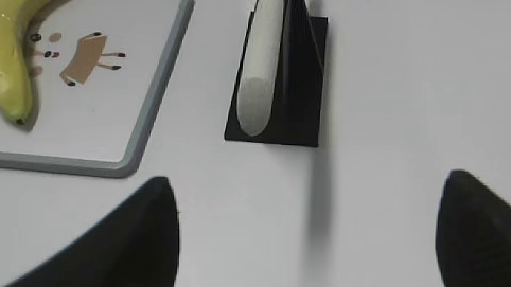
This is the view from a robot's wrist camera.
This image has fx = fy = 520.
Would a rightward motion of the gripper carry it away from the banana?
A: No B: Yes
Answer: B
Would the cutting board near [101, 47] be too far away for the gripper fingertips to reach if they can move at most 60 centimeters in a straight line?
A: Yes B: No
Answer: B
After the gripper moves 80 centimeters in its pointing direction, are the fingertips short of the point level with the banana?
A: Yes B: No
Answer: B
